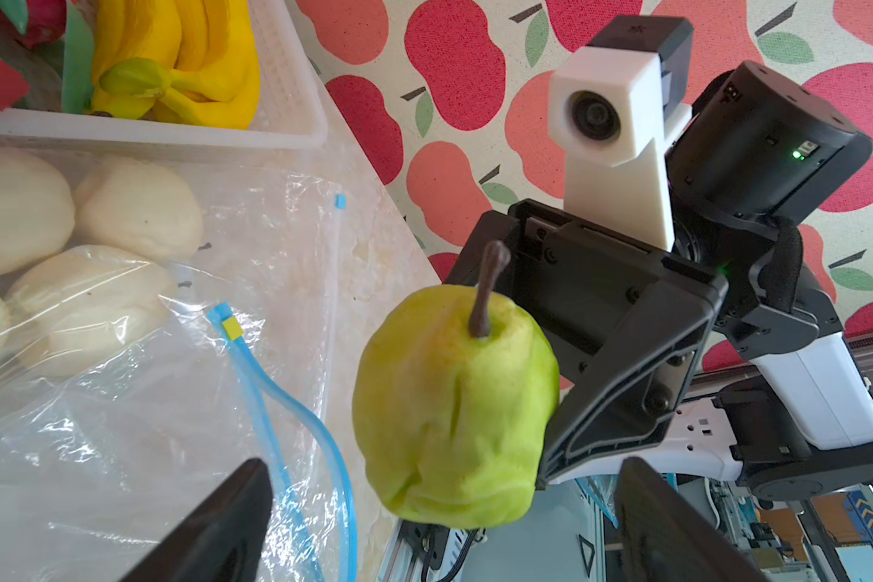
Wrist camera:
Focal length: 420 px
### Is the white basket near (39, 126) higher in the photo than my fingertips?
Yes.

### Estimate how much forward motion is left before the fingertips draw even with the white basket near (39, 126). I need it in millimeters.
Looking down the gripper's axis, the fingertips are behind the white basket near (39, 126) by 159 millimeters.

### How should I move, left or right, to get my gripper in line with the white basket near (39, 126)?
To line up with the white basket near (39, 126), the gripper must shift left.

